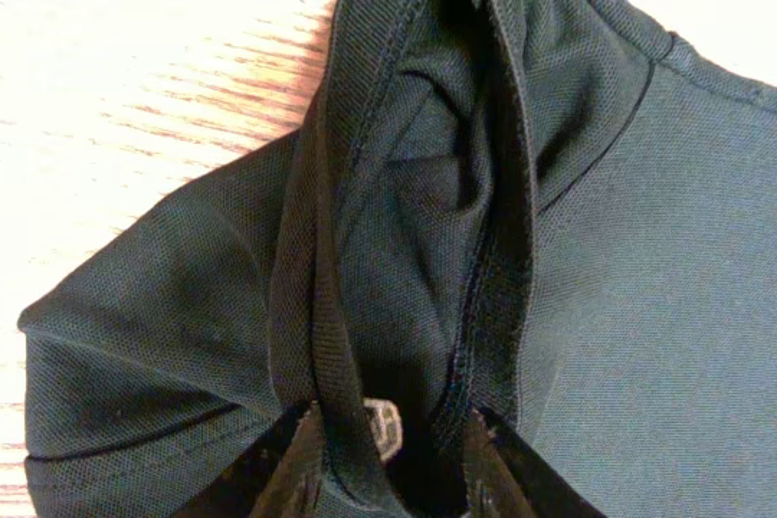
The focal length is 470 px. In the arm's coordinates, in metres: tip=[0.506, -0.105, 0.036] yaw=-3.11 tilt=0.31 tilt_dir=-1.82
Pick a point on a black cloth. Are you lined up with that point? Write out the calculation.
Black cloth: at (684, 288)
Where the gripper would land: (385, 379)
Offset right in the picture ≈ 0.087 m
Offset up in the picture ≈ 0.020 m
Picture right, in the arm's axes = (cos(yaw), sin(yaw)) = (cos(-3.11), sin(-3.11)) = (-1.000, -0.032)
Picture up, in the arm's axes = (-sin(yaw), cos(yaw)) = (0.032, -1.000)
Move = offset right × picture right + offset up × picture up = 0.087 × (-1.000, -0.032) + 0.020 × (0.032, -1.000) = (-0.086, -0.023) m
New position = tip + move = (0.506, -0.105) + (-0.086, -0.023) = (0.420, -0.128) m
Length of the move = √((-0.086)² + (-0.023)²) = 0.089 m
Lined up (within 0.02 m)? 0.089 ≥ 0.02, so no
